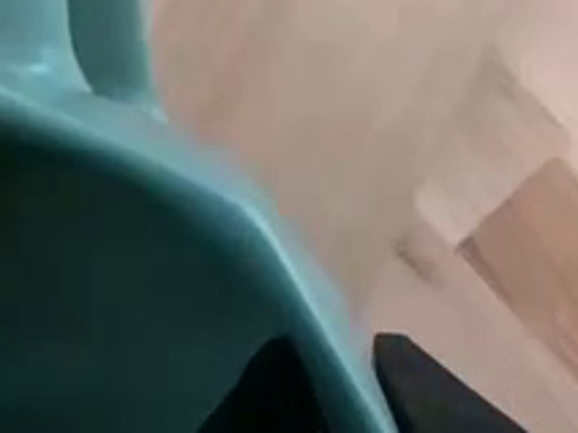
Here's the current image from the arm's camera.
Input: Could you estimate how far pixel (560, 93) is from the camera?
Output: That's 24.6 cm.
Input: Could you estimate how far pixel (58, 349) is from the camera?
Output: That's 13.3 cm.
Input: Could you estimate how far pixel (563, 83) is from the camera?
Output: That's 24.5 cm.
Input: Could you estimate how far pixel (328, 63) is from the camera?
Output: That's 19.4 cm.
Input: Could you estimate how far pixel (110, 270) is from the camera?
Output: That's 12.9 cm.
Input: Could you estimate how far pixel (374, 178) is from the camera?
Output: That's 19.7 cm.
